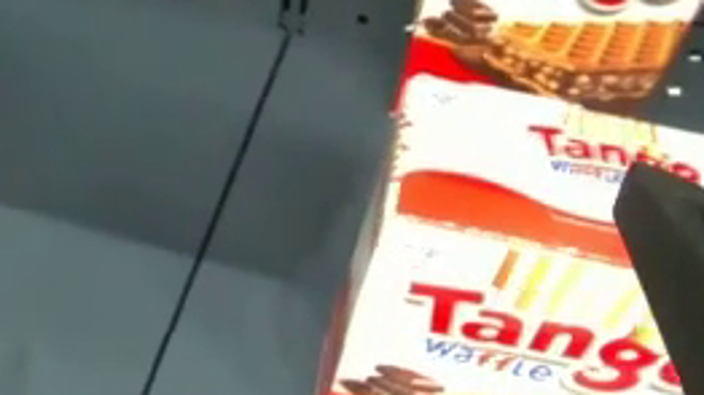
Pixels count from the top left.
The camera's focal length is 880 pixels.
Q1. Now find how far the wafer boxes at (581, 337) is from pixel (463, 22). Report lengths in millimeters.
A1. ~182 mm.

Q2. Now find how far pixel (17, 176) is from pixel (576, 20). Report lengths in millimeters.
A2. ~236 mm.

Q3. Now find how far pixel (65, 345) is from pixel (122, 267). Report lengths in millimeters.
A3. ~41 mm.

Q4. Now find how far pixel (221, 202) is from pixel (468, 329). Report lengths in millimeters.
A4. ~173 mm.

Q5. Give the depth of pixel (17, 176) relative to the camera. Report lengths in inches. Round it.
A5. ~14 in.

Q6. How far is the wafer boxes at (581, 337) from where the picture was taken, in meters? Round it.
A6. ~0.22 m.

